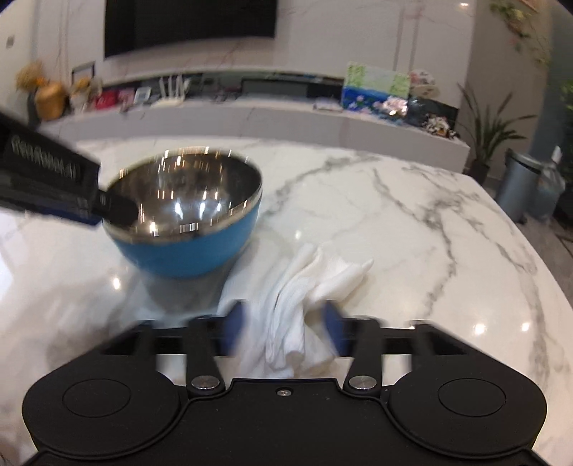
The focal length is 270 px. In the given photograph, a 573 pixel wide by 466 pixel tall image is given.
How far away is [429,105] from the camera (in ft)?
4.173

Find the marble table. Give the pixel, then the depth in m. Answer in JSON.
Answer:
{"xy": [411, 200], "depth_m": 0.353}

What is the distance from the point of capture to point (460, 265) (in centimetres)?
24.8

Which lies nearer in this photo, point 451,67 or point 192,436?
point 192,436

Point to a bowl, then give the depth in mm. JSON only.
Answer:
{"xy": [186, 214], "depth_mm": 223}

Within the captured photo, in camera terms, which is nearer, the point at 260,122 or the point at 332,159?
the point at 332,159

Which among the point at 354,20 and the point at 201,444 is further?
the point at 354,20

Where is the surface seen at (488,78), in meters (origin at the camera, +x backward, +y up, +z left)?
(-1.102, 1.048, -1.310)

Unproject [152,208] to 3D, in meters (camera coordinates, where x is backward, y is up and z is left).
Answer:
(-0.213, 0.028, 0.115)

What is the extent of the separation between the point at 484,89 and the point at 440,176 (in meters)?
1.471

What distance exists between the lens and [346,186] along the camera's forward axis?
0.363 meters

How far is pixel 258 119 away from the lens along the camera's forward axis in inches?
51.20

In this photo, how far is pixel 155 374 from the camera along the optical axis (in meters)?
0.055

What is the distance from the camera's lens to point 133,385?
0.049 m

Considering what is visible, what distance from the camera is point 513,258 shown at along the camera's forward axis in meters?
0.265

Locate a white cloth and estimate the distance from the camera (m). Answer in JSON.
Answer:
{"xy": [304, 286], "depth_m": 0.153}

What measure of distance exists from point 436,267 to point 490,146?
5.345 feet

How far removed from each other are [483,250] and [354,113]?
1284 millimetres

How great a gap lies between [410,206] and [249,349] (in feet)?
0.977

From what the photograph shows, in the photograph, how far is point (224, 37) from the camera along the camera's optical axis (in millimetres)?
1156
